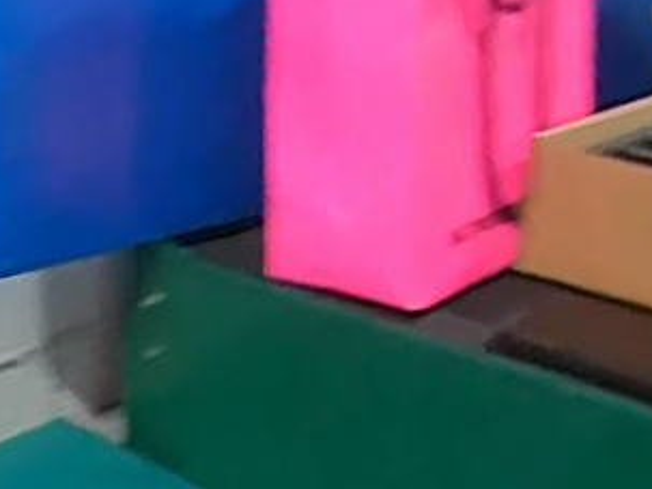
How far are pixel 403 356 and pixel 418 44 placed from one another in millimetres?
167

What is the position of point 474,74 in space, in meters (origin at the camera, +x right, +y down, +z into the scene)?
(0.084, -0.096, 0.693)

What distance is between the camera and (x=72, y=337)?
78.8 centimetres

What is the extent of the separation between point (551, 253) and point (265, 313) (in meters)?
0.22

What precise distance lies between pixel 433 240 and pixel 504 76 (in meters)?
0.12

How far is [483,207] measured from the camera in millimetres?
705

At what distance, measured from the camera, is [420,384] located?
2.207ft

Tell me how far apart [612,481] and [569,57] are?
29.2 centimetres

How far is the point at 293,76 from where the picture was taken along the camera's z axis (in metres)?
0.68

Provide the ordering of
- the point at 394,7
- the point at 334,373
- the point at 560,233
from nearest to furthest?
the point at 394,7, the point at 334,373, the point at 560,233

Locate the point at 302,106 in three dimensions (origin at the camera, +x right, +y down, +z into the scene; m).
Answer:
(-0.013, -0.076, 0.678)

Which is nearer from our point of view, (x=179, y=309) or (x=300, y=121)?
(x=300, y=121)

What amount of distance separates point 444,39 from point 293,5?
8.4 cm

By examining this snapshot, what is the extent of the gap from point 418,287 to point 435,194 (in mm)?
52

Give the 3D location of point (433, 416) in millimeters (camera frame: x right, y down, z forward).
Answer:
(60, 96, 688)

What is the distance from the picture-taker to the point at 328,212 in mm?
682

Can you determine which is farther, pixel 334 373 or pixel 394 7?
pixel 334 373

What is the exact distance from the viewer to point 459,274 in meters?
0.70

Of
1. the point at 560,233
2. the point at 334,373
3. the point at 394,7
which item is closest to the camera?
the point at 394,7

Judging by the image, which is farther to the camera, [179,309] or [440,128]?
[179,309]

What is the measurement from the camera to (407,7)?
2.036 ft

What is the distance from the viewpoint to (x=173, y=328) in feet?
2.51

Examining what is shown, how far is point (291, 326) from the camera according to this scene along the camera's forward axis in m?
0.71
